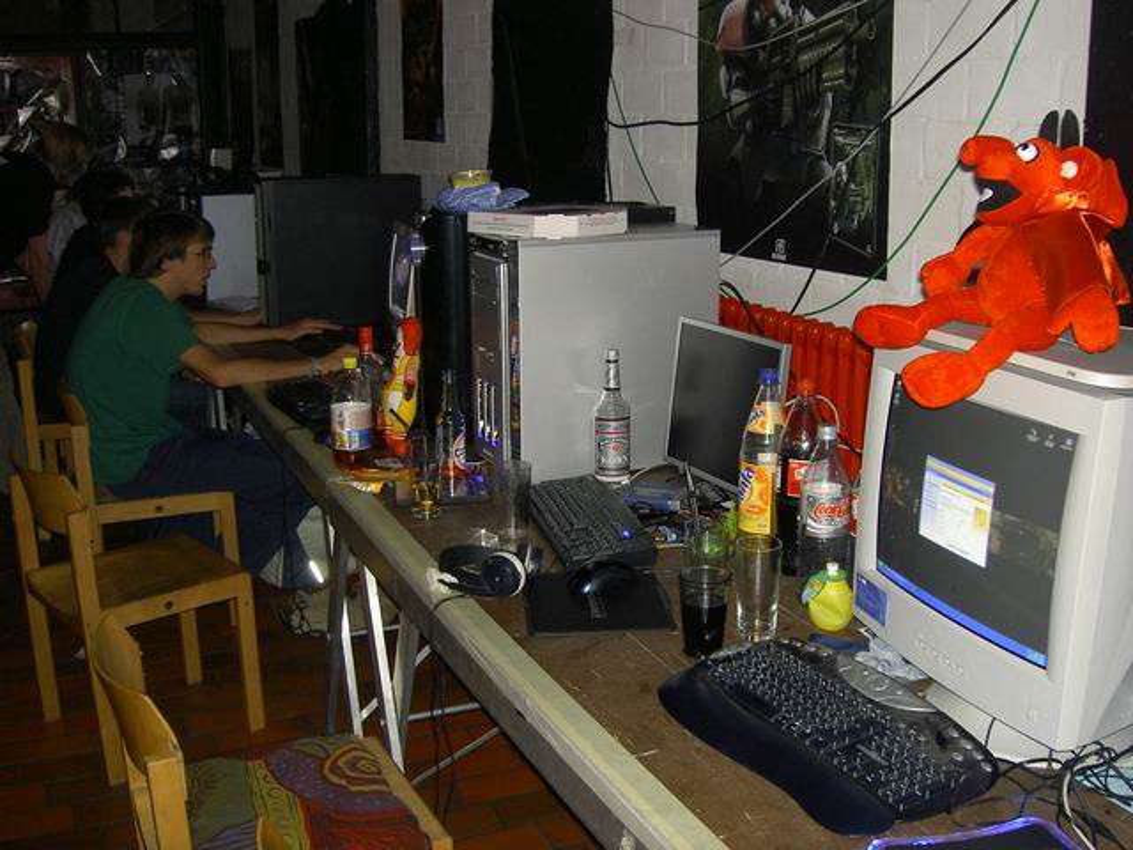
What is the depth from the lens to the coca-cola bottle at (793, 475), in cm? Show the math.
Edges: (808, 379), (784, 572)
True size across the line of sight ≈ 33.8 cm
Apparent size = √((808 − 784)² + (572 − 379)²) = 194 px
Focal length ≈ 1280 px
Distance from the camera = focal length × true size ÷ apparent size = 1280 × 33.8 ÷ 194 = 223.0 cm
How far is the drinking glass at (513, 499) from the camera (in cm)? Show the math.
Edges: (513, 459), (513, 550)
True size across the line of sight ≈ 17.2 cm
Apparent size = 550 − 459 = 91 px
Distance from the camera = focal length × true size ÷ apparent size = 1280 × 17.2 ÷ 91 = 241.9 cm
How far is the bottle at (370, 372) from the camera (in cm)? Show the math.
Edges: (362, 326), (382, 428)
True size across the line of sight ≈ 24.7 cm
Apparent size = √((382 − 362)² + (428 − 326)²) = 104 px
Distance from the camera = focal length × true size ÷ apparent size = 1280 × 24.7 ÷ 104 = 304.0 cm
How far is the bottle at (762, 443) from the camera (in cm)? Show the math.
Edges: (766, 368), (756, 537)
True size across the line of sight ≈ 30.6 cm
Apparent size = √((766 − 756)² + (537 − 368)²) = 169 px
Distance from the camera = focal length × true size ÷ apparent size = 1280 × 30.6 ÷ 169 = 231.8 cm
